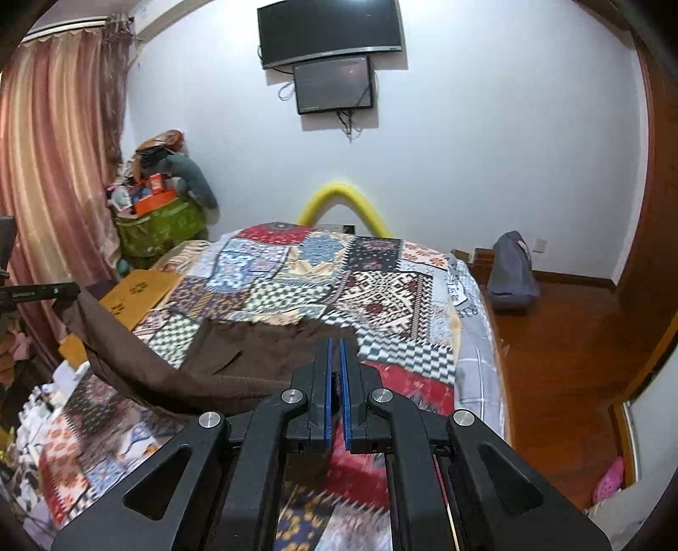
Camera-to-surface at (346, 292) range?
0.610 m.
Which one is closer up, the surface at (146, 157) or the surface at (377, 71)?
The surface at (377, 71).
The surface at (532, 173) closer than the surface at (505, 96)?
No.
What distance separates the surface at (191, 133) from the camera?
1.396 m.
